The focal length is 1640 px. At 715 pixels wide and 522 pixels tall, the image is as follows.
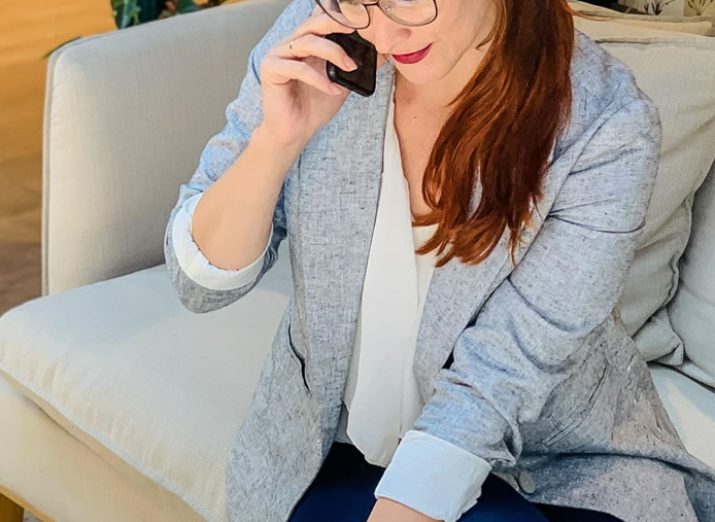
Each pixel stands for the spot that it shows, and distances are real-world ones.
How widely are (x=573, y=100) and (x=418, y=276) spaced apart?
0.69ft

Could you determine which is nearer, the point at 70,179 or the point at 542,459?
the point at 542,459

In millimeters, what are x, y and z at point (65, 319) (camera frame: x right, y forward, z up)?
(-343, 1920, -69)

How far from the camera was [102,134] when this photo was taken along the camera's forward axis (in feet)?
6.55

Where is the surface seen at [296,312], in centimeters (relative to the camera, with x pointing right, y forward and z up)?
(-6, 157, -5)

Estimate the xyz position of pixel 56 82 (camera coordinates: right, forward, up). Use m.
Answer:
(-0.37, 2.00, 0.22)

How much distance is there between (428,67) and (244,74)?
76 centimetres

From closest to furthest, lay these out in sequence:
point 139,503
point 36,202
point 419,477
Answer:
point 419,477, point 139,503, point 36,202

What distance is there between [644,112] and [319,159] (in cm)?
29

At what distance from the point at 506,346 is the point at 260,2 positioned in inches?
35.4

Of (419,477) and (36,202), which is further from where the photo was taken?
(36,202)

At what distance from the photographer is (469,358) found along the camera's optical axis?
57.4 inches

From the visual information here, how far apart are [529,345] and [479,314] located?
0.20 feet

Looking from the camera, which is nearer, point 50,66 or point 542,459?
point 542,459

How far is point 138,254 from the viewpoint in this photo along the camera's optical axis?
2084 millimetres

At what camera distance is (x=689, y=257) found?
188cm

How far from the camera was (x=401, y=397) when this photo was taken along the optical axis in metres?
1.53

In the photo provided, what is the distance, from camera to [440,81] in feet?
4.86

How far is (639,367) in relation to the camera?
1.59 metres

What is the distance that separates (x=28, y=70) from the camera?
13.8 feet

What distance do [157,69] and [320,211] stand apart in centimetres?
62

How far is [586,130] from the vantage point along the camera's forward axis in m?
1.45

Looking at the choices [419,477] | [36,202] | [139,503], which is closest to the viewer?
[419,477]
